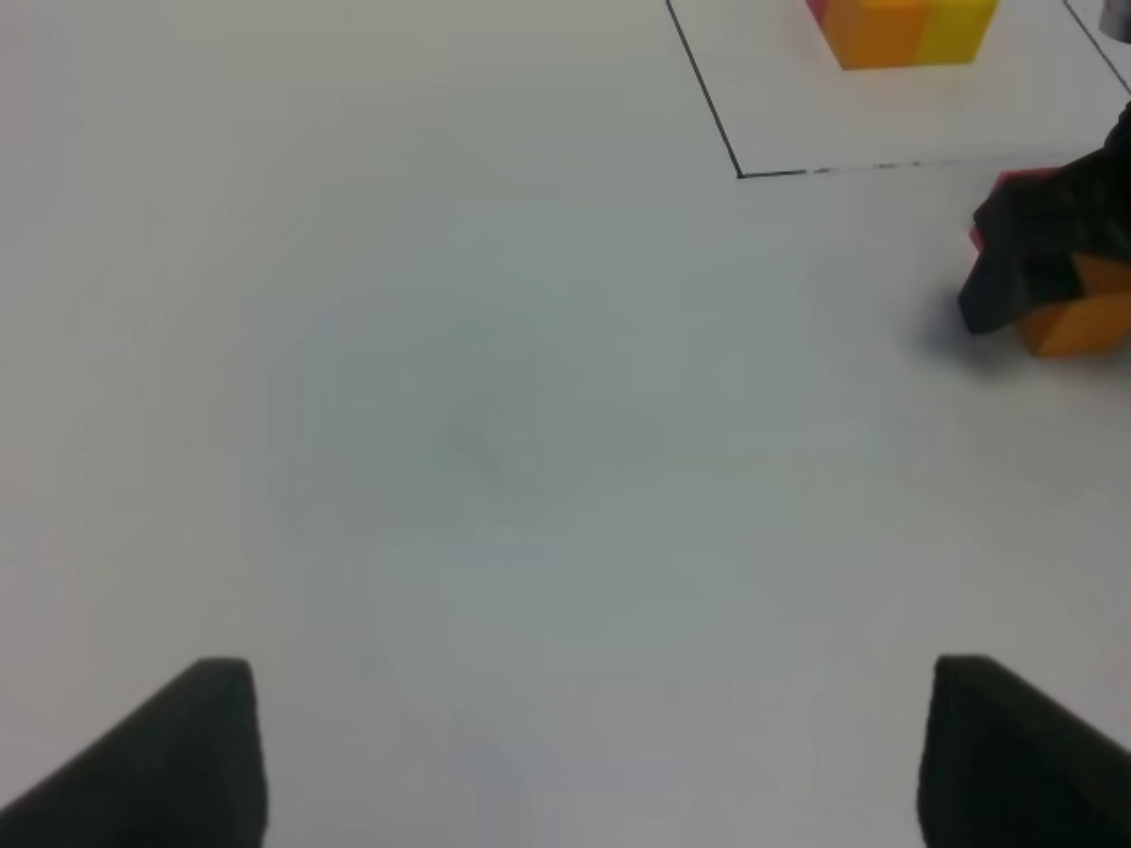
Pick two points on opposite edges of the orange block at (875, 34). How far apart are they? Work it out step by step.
Physical span ~ 5.3 cm
Opposite edges: (826, 34), (923, 34)
Apparent span = 923 - 826 = 97 px
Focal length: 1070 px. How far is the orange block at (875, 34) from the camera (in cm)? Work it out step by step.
Distance from the camera = focal length * physical span / apparent span = 1070 * 5.3 / 97 = 58.5 cm
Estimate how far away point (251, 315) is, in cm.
46.8
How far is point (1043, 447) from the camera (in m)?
0.450
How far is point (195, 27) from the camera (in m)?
0.588
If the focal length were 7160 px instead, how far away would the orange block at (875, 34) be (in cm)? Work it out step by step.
Distance from the camera = focal length * physical span / apparent span = 7160 * 5.3 / 97 = 391.2 cm
